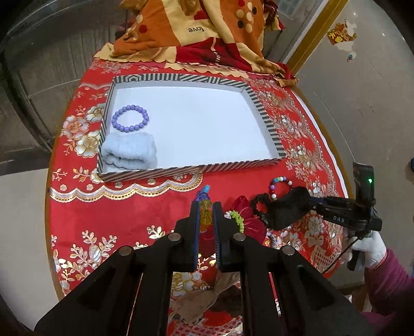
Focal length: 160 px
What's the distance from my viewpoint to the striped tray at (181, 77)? 12.5 in.
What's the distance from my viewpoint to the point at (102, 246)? 6.7 in.
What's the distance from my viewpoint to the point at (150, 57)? 14.1 in.
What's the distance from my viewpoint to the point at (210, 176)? 10.5 in.
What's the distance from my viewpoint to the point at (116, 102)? 10.7 in.
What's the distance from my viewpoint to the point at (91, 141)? 9.0 in.
